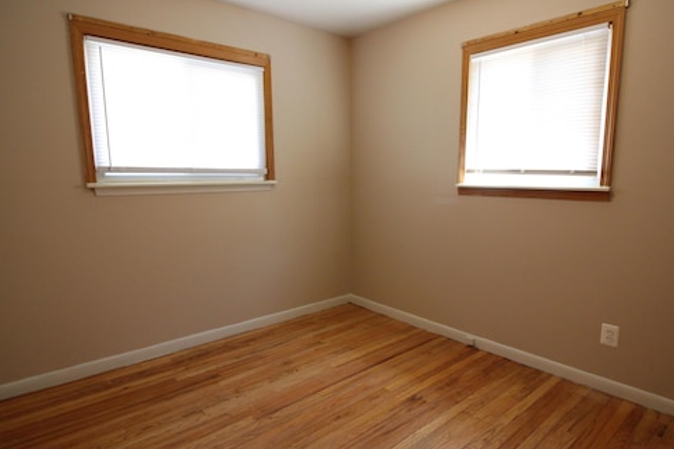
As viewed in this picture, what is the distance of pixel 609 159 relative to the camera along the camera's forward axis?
82.3 inches

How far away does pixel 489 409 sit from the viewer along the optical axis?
2.08m

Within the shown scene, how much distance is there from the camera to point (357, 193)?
3.81m

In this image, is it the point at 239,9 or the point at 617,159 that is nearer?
the point at 617,159

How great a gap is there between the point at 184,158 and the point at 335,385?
74.2 inches

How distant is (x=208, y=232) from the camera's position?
3.02 m

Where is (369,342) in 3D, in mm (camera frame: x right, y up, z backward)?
(261, -929, -3017)

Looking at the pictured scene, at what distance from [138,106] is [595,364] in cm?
331

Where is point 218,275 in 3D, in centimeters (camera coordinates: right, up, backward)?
(-91, -40, -309)

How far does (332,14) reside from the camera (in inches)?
124

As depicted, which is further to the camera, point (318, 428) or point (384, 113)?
point (384, 113)

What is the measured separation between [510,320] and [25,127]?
322 centimetres

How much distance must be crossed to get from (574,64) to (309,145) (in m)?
2.09

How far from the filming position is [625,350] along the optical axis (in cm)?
210

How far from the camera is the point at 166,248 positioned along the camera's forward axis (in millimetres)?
2843

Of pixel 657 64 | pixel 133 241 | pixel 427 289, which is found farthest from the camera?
pixel 427 289

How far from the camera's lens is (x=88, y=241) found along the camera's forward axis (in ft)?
8.38

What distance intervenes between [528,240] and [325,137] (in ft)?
6.53

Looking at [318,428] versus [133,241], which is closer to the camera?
[318,428]

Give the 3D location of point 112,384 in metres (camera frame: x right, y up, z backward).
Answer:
(-1.39, -1.00, -2.50)

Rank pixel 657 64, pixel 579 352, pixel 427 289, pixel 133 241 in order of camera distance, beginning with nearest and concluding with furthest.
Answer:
pixel 657 64
pixel 579 352
pixel 133 241
pixel 427 289

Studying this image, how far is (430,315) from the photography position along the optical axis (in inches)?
126

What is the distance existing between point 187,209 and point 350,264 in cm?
170
